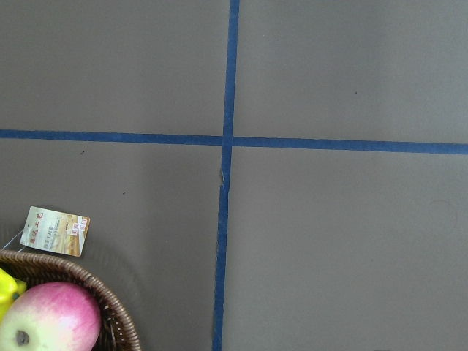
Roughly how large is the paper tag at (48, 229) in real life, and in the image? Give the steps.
True size: about 7.0 cm
Endpoints: (25, 225), (85, 237)
Apparent size = sqrt((85 - 25)^2 + (237 - 225)^2) = 61 px
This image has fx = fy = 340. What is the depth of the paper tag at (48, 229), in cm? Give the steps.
Depth = focal length * true size / apparent size = 340 * 7.0 / 61 = 39.0 cm
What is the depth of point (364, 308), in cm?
33.2
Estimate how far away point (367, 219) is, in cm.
33.3
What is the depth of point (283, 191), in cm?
34.2
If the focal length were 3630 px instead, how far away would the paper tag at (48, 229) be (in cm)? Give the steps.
Depth = focal length * true size / apparent size = 3630 * 7.0 / 61 = 416.6 cm
